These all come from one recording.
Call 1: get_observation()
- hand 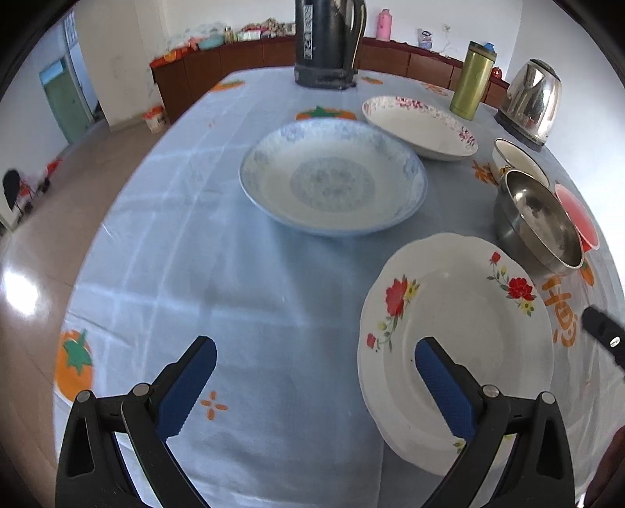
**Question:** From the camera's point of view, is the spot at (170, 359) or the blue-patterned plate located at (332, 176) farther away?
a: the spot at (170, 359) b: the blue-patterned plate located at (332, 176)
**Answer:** b

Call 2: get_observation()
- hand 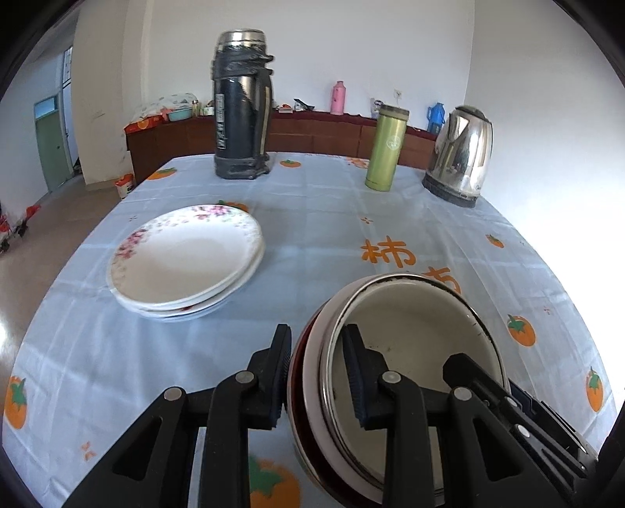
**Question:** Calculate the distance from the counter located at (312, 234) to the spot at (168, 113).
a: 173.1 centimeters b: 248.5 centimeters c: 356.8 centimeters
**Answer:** b

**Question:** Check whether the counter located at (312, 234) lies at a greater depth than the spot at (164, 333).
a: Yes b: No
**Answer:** a

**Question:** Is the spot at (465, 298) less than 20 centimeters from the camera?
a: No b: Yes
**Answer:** a

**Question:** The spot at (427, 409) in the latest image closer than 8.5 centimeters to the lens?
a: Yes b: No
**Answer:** a

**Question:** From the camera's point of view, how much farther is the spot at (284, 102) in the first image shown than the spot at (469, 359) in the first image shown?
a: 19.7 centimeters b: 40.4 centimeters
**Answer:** a

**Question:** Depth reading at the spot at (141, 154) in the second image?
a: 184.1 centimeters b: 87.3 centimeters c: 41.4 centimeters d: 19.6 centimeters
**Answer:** a

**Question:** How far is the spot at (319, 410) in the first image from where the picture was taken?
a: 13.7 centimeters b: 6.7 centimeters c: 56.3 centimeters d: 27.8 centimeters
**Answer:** a

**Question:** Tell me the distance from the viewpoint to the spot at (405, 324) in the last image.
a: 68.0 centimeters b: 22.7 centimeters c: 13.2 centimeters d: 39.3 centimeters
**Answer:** c

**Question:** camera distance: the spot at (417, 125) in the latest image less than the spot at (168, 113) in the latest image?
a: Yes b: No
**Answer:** b

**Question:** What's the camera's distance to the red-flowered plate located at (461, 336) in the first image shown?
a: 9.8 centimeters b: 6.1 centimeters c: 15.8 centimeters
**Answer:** c

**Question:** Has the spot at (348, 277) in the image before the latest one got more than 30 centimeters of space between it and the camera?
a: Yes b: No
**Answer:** b

